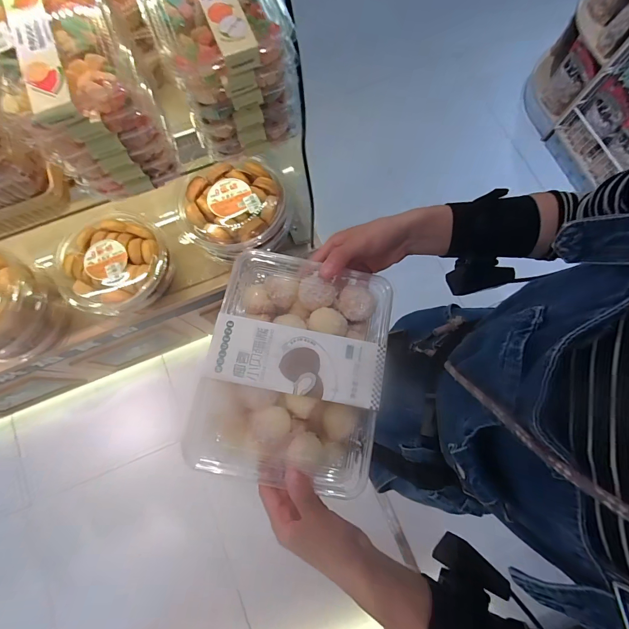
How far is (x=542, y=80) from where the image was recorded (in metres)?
1.58

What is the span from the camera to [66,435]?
1.40 m

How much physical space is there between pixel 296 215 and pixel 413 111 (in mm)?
1411

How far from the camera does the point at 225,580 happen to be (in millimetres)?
1355

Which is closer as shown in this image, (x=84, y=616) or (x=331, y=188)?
(x=84, y=616)

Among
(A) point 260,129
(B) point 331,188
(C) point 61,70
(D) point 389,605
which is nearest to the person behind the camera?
(D) point 389,605

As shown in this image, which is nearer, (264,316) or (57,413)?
(264,316)

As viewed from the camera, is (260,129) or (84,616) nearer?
(260,129)

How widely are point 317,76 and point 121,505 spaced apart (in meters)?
2.19

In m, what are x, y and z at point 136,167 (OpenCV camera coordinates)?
(-0.256, -0.213, 0.504)

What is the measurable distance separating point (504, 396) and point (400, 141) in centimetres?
196.0

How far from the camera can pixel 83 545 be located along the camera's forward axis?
4.361 ft

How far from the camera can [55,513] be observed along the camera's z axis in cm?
130.7

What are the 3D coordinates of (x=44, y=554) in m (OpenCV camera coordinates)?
(-0.994, 0.881, 1.301)

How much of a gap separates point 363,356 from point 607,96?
1.67 m

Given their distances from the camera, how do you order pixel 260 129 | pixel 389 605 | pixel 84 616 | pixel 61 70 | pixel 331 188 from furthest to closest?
pixel 331 188 > pixel 84 616 > pixel 260 129 > pixel 61 70 > pixel 389 605

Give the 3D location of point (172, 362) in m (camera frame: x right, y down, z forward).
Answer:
(-0.582, 0.195, 1.447)

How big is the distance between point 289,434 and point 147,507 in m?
1.41

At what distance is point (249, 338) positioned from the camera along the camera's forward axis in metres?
0.33

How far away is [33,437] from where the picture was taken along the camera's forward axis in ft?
4.43

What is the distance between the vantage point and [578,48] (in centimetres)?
137.4

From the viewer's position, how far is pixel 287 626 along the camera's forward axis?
1.30m

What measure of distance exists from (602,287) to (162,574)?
1693 millimetres
